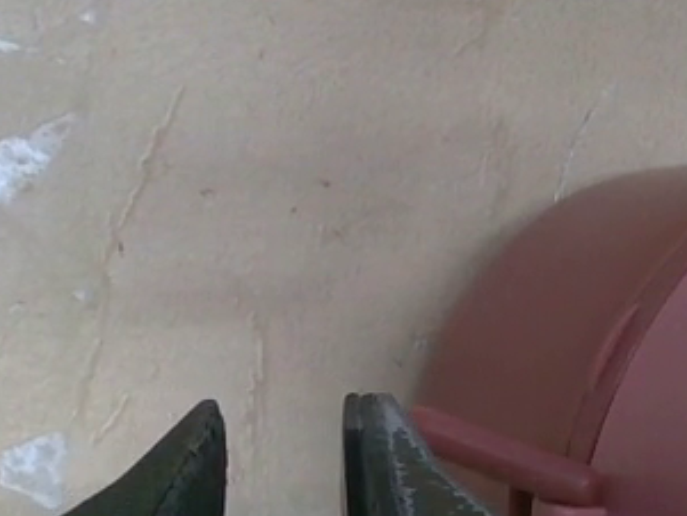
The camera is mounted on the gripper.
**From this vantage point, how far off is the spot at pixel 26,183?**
225 mm

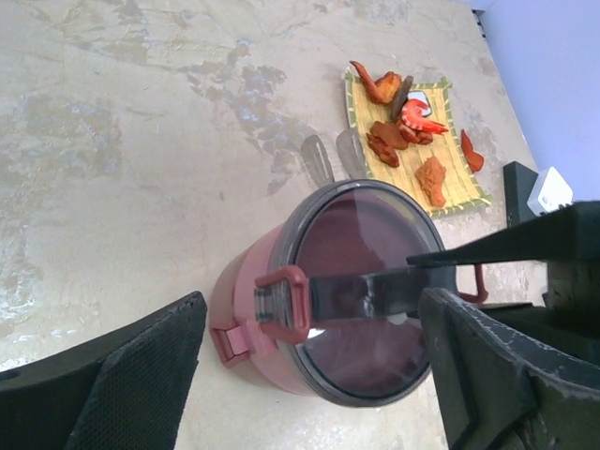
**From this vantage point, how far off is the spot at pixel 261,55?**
512 mm

